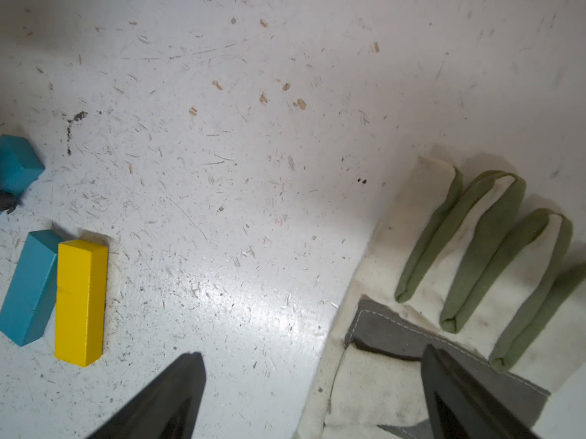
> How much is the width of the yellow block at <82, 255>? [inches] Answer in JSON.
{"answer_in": 1.4}
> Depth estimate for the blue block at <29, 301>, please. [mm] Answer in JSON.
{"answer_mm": 203}
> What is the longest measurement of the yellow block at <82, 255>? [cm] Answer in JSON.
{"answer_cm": 9.2}
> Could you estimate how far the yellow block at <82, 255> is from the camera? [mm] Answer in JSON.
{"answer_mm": 188}
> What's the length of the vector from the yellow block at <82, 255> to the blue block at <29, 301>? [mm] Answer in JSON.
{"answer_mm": 68}
